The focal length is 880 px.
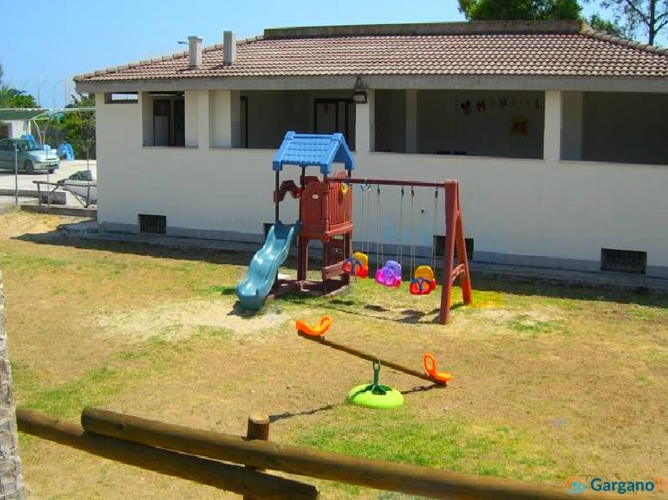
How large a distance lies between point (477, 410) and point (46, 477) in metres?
3.74

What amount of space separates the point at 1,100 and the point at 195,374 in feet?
180

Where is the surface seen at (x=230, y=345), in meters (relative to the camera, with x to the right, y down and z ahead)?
(-1.20, 1.11, 10.11)

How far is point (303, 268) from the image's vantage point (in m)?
12.9

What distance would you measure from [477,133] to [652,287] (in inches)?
285

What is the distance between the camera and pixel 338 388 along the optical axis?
27.9 ft

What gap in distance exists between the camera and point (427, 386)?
8.61 m

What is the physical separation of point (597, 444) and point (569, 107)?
9428mm

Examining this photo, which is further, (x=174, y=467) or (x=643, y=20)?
(x=643, y=20)

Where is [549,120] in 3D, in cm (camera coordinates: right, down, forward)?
(355, -214, 1446)

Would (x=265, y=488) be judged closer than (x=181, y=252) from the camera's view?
Yes

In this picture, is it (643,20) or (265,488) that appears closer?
(265,488)

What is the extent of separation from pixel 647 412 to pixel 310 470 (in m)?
4.87

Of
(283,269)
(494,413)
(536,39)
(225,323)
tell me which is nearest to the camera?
(494,413)

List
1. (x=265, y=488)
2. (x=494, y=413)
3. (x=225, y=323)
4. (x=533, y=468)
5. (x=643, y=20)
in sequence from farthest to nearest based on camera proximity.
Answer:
(x=643, y=20)
(x=225, y=323)
(x=494, y=413)
(x=533, y=468)
(x=265, y=488)

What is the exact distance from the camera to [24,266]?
1511 centimetres

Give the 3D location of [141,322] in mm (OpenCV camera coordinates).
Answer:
(-2451, 929, 11156)

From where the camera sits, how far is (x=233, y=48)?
700 inches

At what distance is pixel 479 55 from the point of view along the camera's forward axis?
53.3 feet

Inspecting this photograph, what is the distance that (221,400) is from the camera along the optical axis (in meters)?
8.13

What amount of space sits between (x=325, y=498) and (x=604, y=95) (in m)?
14.0

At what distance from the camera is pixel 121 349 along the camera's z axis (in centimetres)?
995

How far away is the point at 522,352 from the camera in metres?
9.99
